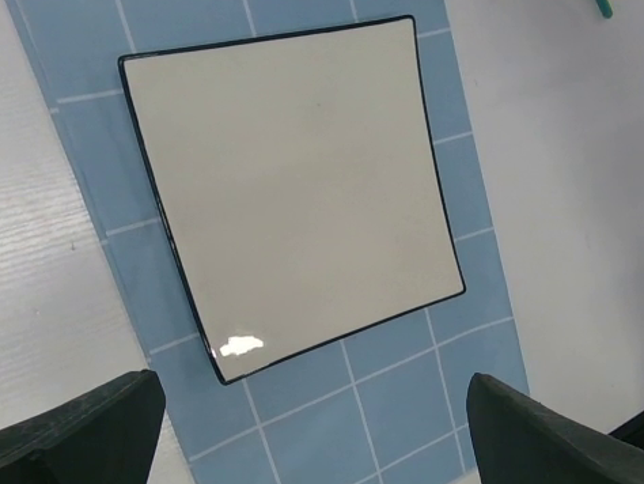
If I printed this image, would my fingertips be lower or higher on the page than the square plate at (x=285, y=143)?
In the image, the fingertips appear lower than the square plate at (x=285, y=143).
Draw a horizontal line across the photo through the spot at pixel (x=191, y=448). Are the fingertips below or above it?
The fingertips appear above the spot at pixel (x=191, y=448) in the photo.
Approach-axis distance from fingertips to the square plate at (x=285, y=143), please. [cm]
24.8 cm or so.
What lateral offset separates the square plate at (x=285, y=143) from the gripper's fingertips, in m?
0.029 m to the left, roughly.
